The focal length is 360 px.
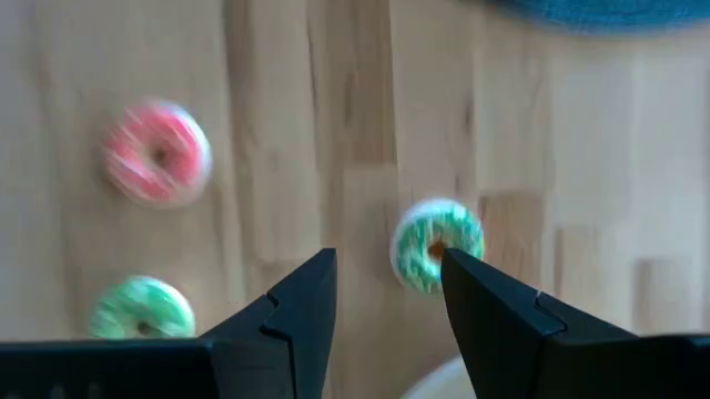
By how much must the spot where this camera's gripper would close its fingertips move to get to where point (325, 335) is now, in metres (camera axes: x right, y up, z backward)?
(-0.019, -0.014, 0.024)

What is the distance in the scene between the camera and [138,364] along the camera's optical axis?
3.4 centimetres

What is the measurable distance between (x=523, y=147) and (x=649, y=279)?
112 millimetres

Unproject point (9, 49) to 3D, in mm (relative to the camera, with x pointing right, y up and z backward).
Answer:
(-183, 78, -185)

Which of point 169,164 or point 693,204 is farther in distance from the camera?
point 693,204

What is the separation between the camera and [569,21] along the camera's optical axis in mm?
196

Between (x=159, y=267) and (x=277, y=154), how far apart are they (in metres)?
0.091

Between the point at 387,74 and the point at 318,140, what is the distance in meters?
0.052

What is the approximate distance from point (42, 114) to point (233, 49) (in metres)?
0.107

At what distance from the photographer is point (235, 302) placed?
0.657ft

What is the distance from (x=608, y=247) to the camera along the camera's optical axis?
209mm

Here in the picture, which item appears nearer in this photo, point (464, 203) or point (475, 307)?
point (475, 307)

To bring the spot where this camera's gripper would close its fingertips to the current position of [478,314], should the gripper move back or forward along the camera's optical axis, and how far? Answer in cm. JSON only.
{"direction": "back", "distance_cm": 2.9}

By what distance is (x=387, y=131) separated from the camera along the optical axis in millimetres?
198

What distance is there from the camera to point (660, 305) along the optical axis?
0.701 ft

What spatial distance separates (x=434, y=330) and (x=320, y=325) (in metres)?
0.146

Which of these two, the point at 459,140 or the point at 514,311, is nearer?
the point at 514,311

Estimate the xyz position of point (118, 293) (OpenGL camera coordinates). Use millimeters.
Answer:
(-126, -48, -183)

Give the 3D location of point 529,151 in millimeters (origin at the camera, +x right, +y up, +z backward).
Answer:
(95, 28, -203)

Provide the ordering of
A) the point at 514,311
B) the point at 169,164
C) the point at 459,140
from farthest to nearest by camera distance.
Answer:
the point at 459,140 > the point at 169,164 > the point at 514,311

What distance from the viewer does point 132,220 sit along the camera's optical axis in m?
0.194

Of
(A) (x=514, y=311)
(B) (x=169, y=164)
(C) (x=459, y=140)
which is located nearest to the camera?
(A) (x=514, y=311)

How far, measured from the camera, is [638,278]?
212 millimetres

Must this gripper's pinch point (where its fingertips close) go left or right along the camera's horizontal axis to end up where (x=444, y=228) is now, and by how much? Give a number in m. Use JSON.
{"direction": "right", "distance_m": 0.032}

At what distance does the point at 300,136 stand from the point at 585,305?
0.633 ft

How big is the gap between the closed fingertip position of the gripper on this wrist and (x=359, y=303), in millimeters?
103

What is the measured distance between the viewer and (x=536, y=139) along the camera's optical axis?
0.202m
